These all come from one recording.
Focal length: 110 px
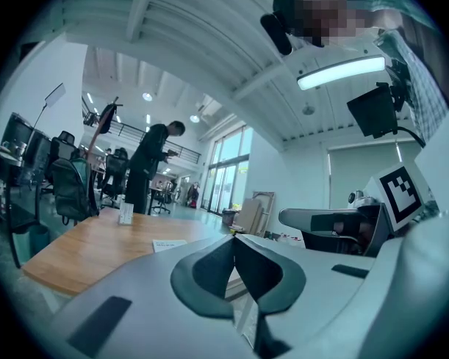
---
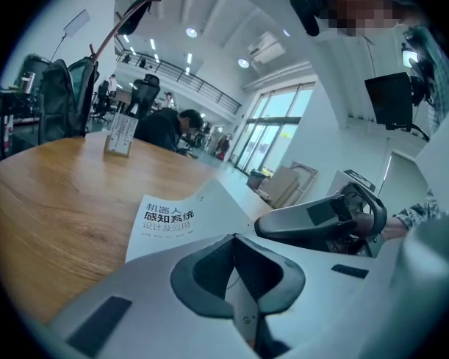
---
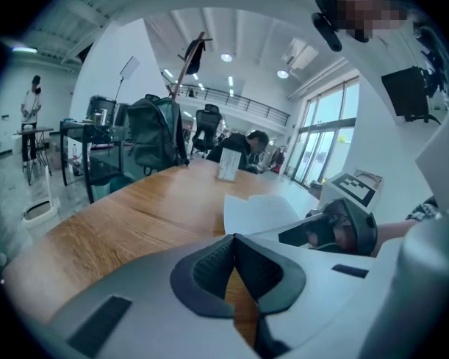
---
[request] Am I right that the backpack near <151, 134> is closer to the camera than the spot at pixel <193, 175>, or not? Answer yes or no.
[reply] No
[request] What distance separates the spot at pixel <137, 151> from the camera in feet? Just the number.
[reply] 2.1
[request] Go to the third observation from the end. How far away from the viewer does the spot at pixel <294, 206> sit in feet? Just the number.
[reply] 7.6
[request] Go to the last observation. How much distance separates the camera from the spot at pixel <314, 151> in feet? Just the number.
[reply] 11.5
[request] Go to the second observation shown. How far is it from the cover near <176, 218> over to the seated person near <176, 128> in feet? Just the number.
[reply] 3.1
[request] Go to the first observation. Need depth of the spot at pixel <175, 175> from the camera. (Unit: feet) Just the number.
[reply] 20.7
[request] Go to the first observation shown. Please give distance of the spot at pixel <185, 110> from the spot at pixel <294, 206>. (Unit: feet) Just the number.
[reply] 20.6
